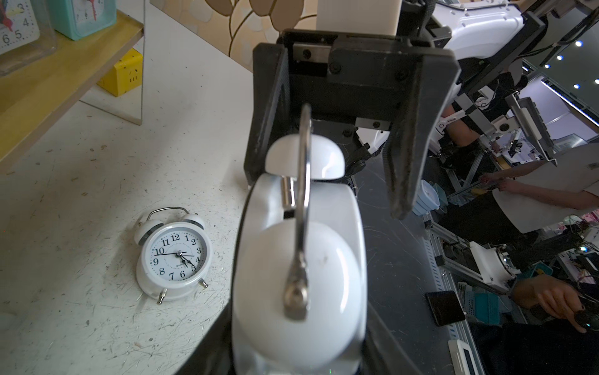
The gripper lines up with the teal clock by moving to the left.
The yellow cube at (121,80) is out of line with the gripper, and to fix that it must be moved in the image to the right.
